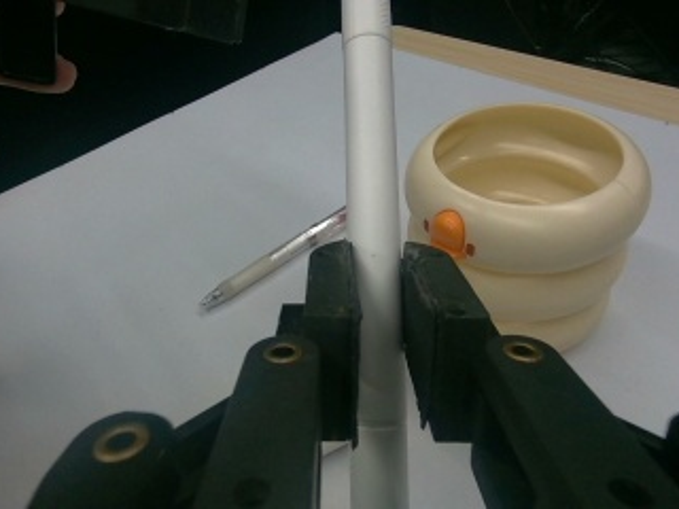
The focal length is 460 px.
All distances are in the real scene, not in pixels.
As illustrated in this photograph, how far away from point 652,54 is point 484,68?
56.25 inches

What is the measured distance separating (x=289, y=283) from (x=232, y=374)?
0.228ft

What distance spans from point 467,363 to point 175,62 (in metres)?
0.730

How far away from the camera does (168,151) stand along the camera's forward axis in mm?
439

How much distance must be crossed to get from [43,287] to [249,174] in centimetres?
17.6

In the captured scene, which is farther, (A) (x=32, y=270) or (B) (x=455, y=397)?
(A) (x=32, y=270)

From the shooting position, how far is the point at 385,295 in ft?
0.299

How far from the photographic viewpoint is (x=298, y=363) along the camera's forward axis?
2.46 inches

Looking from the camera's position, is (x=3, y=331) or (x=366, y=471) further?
(x=3, y=331)

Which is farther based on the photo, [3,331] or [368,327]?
[3,331]

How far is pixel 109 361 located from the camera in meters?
0.276

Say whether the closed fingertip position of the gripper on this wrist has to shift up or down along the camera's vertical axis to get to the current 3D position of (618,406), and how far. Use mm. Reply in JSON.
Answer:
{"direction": "down", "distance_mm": 64}

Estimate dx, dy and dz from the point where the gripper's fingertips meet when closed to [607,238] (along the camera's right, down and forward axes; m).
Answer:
(0.095, -0.012, 0.064)

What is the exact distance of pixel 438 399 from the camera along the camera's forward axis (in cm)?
7.2

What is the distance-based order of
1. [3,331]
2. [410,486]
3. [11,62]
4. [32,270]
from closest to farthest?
[11,62] < [410,486] < [3,331] < [32,270]

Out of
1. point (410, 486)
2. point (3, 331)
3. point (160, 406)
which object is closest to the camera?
point (410, 486)

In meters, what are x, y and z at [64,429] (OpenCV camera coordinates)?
(-0.149, 0.095, 0.248)

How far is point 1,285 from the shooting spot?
339mm

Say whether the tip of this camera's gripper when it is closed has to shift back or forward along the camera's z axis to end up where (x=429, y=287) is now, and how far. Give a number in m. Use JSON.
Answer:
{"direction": "back", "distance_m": 0.035}

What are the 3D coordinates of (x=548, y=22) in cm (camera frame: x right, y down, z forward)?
(72.1, -80.1, 158.1)

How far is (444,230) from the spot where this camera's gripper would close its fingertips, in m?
0.082

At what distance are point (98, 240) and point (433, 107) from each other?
0.311m

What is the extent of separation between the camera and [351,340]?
69 millimetres

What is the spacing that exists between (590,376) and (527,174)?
0.353ft

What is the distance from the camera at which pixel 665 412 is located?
20.9cm

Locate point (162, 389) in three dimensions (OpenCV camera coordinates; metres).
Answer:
(-0.099, 0.075, 0.257)

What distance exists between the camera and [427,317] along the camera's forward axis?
0.240 feet
